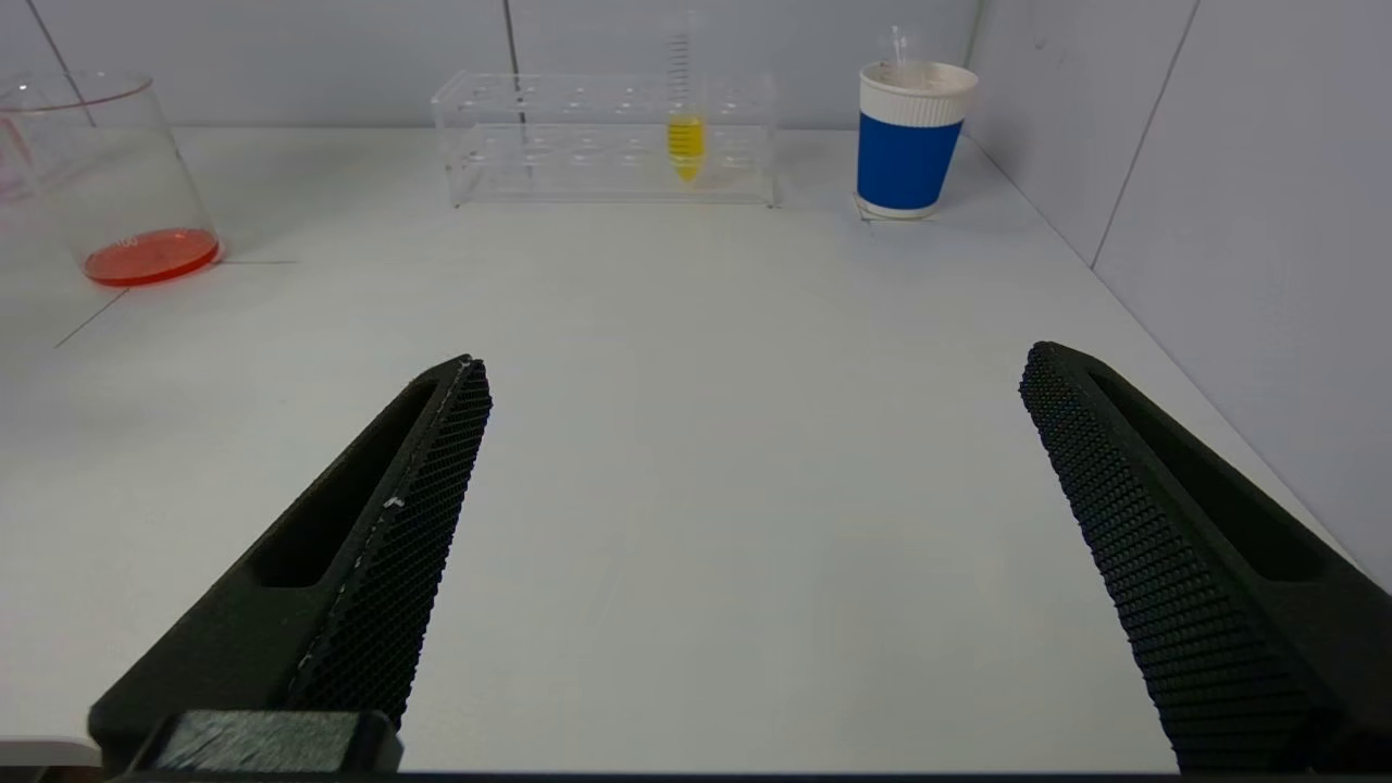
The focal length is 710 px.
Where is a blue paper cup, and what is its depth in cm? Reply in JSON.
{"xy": [910, 115], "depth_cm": 44.9}
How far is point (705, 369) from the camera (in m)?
0.361
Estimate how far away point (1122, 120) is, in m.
0.413
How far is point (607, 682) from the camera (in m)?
0.227
